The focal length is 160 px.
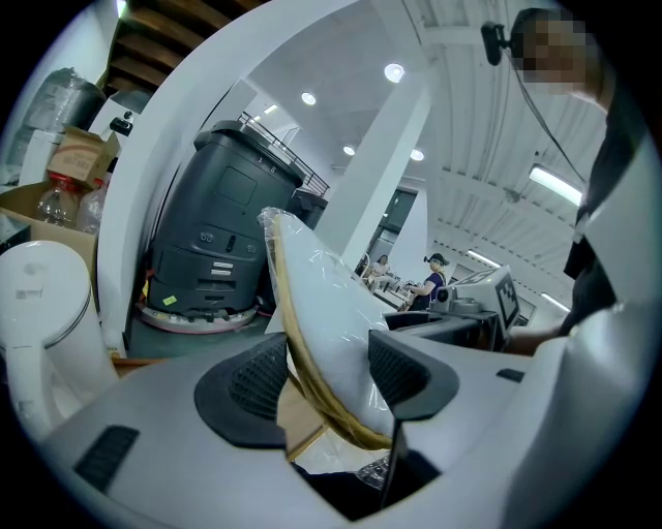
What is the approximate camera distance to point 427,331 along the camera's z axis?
0.111 metres

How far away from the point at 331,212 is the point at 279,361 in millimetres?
806

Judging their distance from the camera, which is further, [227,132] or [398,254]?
[398,254]

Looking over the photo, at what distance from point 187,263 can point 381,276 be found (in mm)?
3723

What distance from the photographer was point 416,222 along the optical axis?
17.787ft

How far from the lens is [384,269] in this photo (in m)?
3.950

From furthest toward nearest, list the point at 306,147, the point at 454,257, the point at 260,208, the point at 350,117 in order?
1. the point at 306,147
2. the point at 454,257
3. the point at 350,117
4. the point at 260,208

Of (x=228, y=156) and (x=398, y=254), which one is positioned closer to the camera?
(x=228, y=156)

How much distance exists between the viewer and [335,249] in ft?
2.482

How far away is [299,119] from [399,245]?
5899 millimetres

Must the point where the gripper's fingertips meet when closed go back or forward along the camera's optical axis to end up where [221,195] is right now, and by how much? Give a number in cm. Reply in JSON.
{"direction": "forward", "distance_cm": 43.3}

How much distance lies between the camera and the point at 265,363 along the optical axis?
68 millimetres

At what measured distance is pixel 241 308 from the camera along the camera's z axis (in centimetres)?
86.2

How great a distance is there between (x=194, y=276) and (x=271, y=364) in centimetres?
76.3

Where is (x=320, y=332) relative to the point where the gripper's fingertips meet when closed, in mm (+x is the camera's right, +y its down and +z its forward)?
(-14, -6, -13)

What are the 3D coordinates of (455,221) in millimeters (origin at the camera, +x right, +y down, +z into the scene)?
(3009, -918, 3055)

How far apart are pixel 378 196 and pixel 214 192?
0.744 m

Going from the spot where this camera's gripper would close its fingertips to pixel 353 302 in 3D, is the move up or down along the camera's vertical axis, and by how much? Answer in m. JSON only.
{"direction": "up", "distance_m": 0.022}

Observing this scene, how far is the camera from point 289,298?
0.100 metres

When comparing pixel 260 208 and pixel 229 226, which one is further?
pixel 260 208

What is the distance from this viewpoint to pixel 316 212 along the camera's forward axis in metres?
1.101

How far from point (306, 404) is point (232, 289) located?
0.679m

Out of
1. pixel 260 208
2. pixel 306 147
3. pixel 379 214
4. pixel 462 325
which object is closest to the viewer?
pixel 462 325

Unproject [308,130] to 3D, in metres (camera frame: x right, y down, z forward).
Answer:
(-0.759, -4.841, 4.797)

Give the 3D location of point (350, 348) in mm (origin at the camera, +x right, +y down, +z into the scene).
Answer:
(14, 61, 98)

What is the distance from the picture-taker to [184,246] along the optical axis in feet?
1.652

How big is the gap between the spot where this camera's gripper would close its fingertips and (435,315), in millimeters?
140
